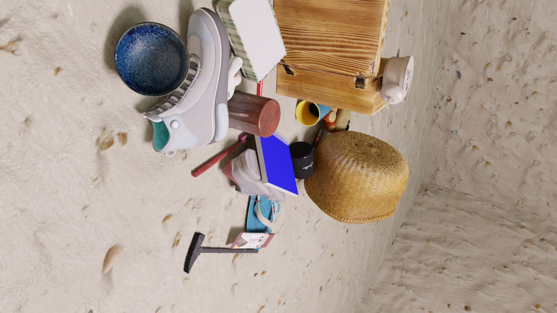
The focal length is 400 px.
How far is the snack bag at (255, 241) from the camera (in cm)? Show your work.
Opposite edges: (229, 247), (274, 234)
Actual size across the view ≈ 12.9 cm
Size in pixels = √((274 - 229)² + (247 - 234)²) = 47 px
Depth = focal length · actual size / size in pixels = 400 · 12.9 / 47 = 109.8 cm
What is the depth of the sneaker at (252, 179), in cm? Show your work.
Opposite edges: (246, 149), (282, 202)
Actual size across the view ≈ 16.1 cm
Size in pixels = √((282 - 246)² + (202 - 149)²) = 64 px
Depth = focal length · actual size / size in pixels = 400 · 16.1 / 64 = 100.6 cm
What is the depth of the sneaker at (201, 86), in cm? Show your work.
Opposite edges: (196, 9), (193, 148)
Actual size across the view ≈ 25.0 cm
Size in pixels = √((196 - 193)² + (148 - 9)²) = 139 px
Depth = focal length · actual size / size in pixels = 400 · 25.0 / 139 = 71.9 cm
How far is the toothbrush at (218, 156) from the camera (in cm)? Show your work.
Opposite edges: (192, 175), (247, 134)
Actual size across the view ≈ 15.9 cm
Size in pixels = √((247 - 192)² + (175 - 134)²) = 69 px
Depth = focal length · actual size / size in pixels = 400 · 15.9 / 69 = 92.2 cm
